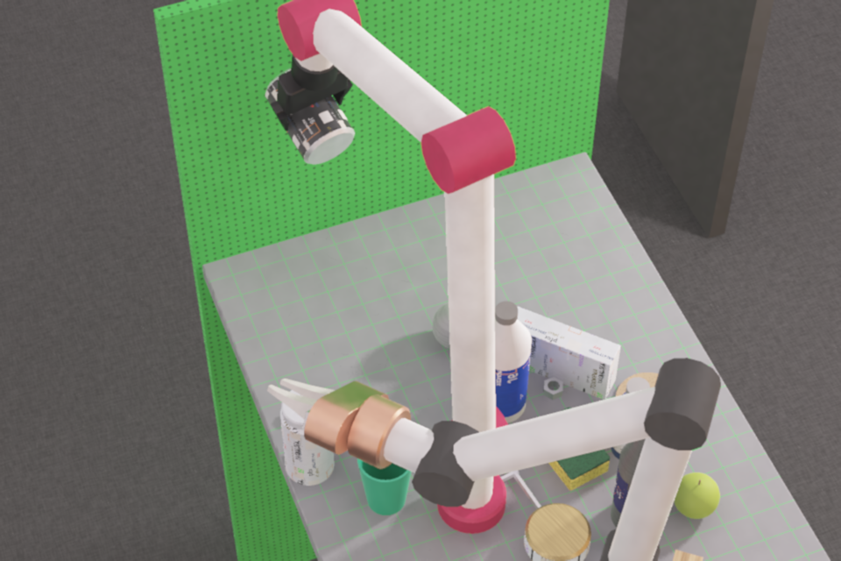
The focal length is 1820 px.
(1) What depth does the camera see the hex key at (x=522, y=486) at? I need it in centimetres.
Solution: 241 centimetres.
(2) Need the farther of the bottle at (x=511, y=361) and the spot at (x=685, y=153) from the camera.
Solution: The spot at (x=685, y=153), it's more distant.
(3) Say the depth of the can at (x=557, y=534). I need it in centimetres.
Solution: Close to 233 centimetres.
